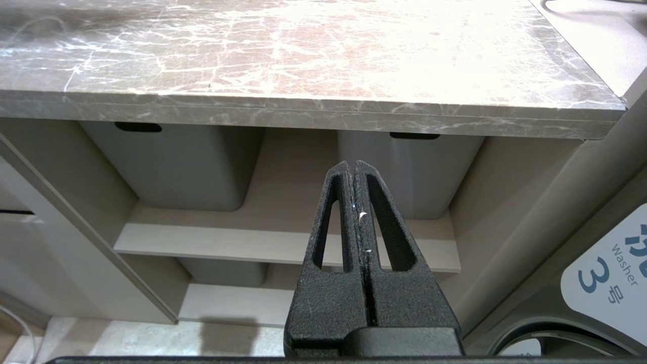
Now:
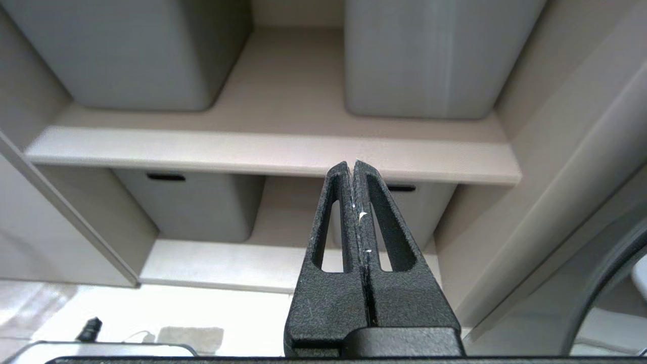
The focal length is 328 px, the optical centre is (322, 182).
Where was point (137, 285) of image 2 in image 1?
[176, 322]
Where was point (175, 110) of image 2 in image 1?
[217, 210]
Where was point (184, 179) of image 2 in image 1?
hidden
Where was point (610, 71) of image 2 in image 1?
[497, 229]
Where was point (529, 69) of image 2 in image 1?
[465, 197]
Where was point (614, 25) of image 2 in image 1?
[499, 204]
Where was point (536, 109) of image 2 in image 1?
[468, 227]
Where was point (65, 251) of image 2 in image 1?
[126, 302]
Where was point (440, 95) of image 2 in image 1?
[406, 207]
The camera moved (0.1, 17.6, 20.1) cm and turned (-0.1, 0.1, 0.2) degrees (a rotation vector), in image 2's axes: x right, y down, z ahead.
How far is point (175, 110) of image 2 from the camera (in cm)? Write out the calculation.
In image 1: (217, 210)
Lens distortion: small
Corrected for the turn = (217, 210) rotated by (0.1, -0.1, -0.2) degrees = (216, 210)
Shift in y = 210 - 110 = 100 px
Pixels from centre = 210 - 182 = 28 px
Depth = (focal length × move down - pixels from centre × move ahead) / shift = (328 × 17.6 - 28 × 20.1) / 100 = (5772.8 - 562.8) / 100 = 5210 / 100 = 52.1 cm
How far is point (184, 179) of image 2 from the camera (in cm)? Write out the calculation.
In image 1: hidden, so can't triangulate
Depth by eye ≈ 63.7 cm
